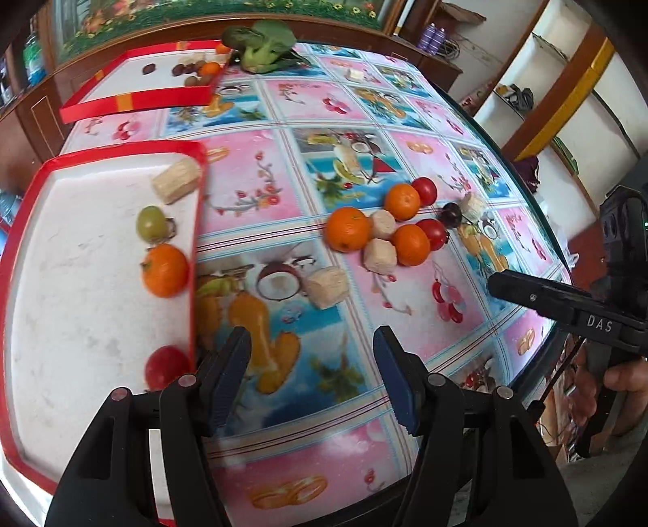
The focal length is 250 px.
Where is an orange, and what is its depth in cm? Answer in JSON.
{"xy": [347, 231], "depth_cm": 18.3}
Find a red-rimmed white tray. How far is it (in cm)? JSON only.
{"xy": [138, 92], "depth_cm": 20.3}
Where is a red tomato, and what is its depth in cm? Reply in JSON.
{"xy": [167, 363], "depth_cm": 11.7}
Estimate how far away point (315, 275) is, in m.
0.170
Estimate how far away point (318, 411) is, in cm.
14.8
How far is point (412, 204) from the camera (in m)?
0.214
